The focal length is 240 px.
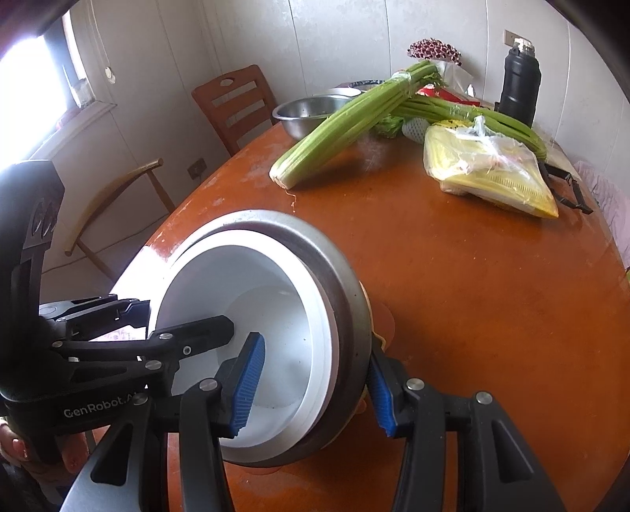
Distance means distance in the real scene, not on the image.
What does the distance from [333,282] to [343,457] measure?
0.136m

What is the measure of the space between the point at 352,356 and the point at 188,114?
1265mm

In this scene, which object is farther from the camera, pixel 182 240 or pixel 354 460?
pixel 182 240

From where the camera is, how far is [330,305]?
89 millimetres

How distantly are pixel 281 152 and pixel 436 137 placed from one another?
0.874 ft

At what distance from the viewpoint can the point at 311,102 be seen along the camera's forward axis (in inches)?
16.20

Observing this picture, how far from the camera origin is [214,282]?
0.438 feet

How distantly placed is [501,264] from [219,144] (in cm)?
133.6

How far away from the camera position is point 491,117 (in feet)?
0.961

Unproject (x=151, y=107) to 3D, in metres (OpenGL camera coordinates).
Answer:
(-0.687, 0.713, -0.664)

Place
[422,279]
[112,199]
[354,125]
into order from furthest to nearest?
[112,199] > [354,125] > [422,279]

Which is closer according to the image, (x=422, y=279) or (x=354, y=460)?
(x=354, y=460)

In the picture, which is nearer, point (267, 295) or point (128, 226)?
point (267, 295)

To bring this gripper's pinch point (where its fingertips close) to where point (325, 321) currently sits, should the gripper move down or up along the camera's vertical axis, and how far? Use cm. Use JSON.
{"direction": "up", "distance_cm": 2.0}

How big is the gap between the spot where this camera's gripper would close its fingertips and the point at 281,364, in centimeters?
2.3

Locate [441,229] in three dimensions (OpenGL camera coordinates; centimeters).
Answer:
(14.7, 5.2, -24.4)

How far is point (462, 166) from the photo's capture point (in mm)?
225

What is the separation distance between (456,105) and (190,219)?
497 millimetres

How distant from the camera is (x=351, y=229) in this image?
261 mm

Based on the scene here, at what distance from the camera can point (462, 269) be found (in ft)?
0.694

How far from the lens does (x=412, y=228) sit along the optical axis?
25.0cm

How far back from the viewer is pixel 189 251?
0.391 ft

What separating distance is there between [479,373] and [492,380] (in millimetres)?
16

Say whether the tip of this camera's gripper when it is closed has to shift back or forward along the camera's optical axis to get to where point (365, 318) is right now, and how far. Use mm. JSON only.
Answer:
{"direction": "back", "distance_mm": 31}

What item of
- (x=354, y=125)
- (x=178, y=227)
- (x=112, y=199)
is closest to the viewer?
(x=354, y=125)

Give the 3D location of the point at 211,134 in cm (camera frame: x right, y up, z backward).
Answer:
(-53.0, 73.9, -102.6)

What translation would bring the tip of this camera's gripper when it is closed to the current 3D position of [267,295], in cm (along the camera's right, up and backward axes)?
(-2.7, 2.5, -0.9)
